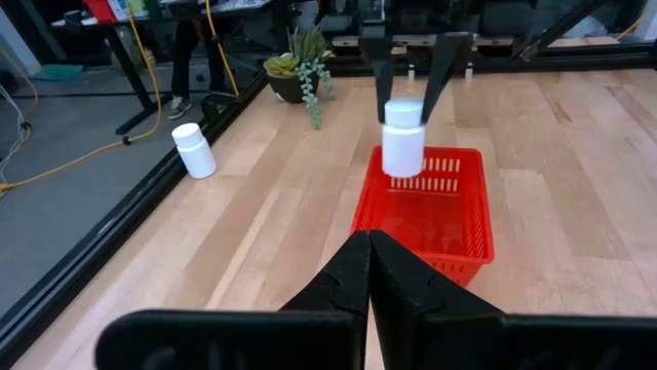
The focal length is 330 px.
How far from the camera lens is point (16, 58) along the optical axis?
349.8 cm

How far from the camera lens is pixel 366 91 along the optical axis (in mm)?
633

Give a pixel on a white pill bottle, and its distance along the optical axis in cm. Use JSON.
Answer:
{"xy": [402, 143], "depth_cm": 32.3}

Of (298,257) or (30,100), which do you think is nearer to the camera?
(298,257)

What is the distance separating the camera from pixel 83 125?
2729mm

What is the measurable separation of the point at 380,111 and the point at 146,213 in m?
0.32

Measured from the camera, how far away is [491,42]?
297 millimetres

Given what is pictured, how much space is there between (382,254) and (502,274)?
0.27 m

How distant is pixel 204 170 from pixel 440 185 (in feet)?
1.05

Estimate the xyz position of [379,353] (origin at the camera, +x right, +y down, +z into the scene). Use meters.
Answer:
(0.038, 0.130, 0.261)

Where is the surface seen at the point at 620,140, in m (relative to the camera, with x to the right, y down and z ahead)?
(0.375, -0.062, 0.426)

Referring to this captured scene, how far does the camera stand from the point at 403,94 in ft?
1.99

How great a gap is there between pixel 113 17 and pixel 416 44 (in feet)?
7.80

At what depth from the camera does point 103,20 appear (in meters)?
2.04

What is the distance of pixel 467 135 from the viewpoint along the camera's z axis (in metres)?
0.48

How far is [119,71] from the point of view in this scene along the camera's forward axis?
3754 mm

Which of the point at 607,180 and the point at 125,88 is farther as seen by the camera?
the point at 125,88

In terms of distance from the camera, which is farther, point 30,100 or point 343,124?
point 30,100
